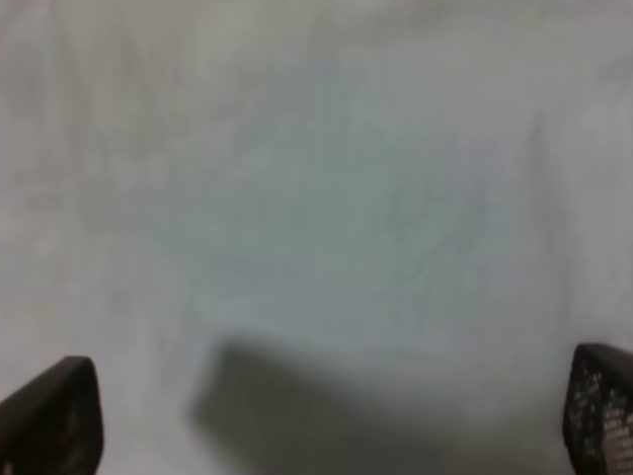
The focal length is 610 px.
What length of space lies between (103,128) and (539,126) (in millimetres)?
90

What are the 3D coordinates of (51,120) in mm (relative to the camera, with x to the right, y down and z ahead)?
(-59, -26, 136)

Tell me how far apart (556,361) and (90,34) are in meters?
0.117

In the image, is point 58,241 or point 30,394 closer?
point 30,394

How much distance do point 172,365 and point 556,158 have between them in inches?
3.70

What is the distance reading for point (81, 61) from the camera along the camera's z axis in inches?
5.20

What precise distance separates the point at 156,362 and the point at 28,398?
4.5cm

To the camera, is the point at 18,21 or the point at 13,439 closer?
the point at 13,439

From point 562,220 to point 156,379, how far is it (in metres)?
0.096

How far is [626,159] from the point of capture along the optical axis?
0.365 feet

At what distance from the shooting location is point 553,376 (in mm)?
124

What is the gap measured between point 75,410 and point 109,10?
0.262 feet

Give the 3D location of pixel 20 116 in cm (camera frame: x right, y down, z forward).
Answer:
(-6.7, -2.7, 13.8)

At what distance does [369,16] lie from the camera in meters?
0.115

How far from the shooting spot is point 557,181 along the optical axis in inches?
4.51

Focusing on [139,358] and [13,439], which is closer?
[13,439]

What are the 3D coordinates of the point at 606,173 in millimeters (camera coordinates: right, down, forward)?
(53, -12, 112)

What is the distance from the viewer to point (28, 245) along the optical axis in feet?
0.472

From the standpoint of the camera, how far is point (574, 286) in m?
0.118

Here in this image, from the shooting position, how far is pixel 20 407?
0.314ft

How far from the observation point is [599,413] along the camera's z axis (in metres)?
0.109
